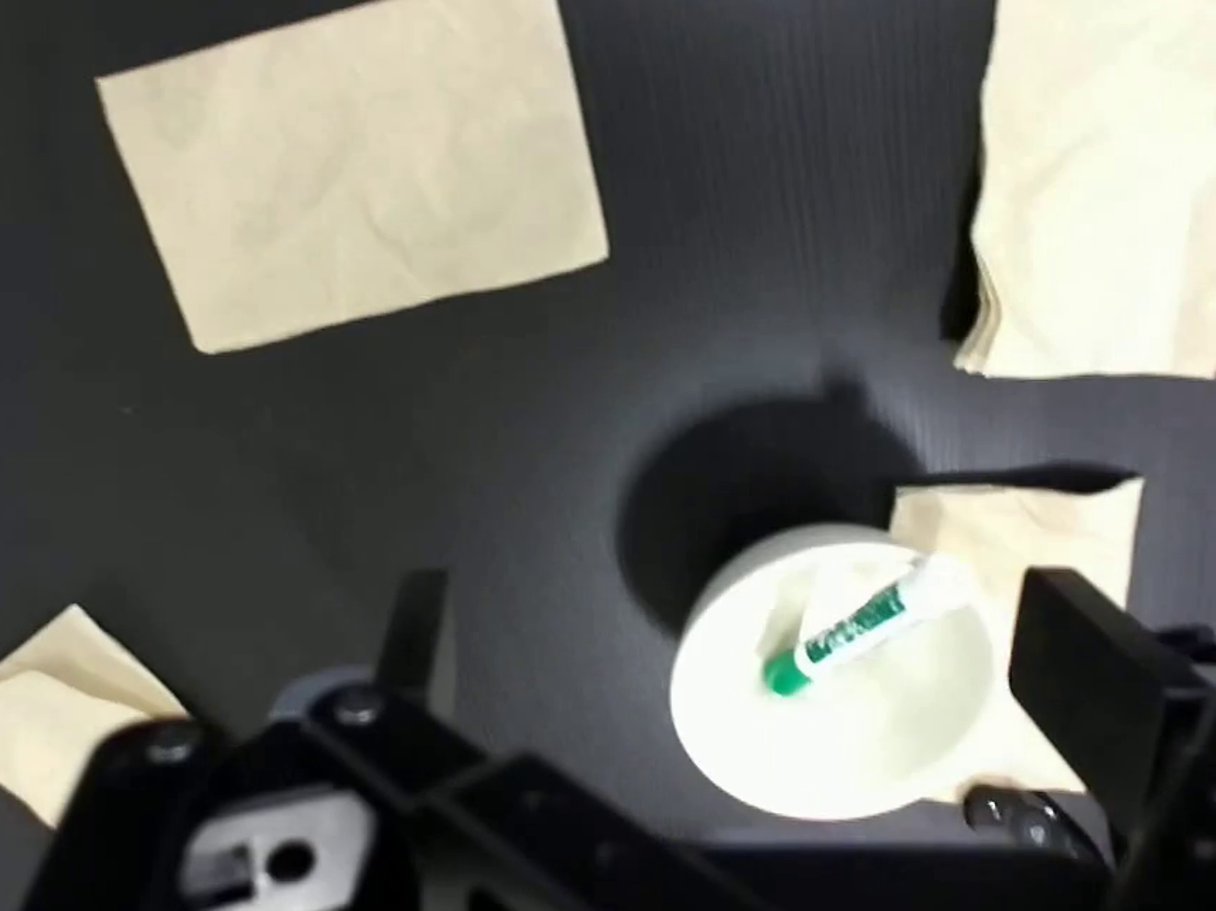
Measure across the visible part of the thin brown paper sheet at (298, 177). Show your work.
Physical size ≈ 16.7 cm
Edges: (144, 216), (579, 108)
Size in pixels = √((579 - 144)² + (216 - 108)²) = 448 px
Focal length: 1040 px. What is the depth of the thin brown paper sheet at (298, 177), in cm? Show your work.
Depth = focal length · physical size / size in pixels = 1040 · 16.7 / 448 = 38.8 cm
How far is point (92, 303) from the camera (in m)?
0.408
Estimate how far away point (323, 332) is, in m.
0.411
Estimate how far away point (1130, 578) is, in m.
0.451
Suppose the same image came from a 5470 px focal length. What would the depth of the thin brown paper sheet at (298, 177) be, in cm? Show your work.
Depth = focal length · physical size / size in pixels = 5470 · 16.7 / 448 = 203.9 cm
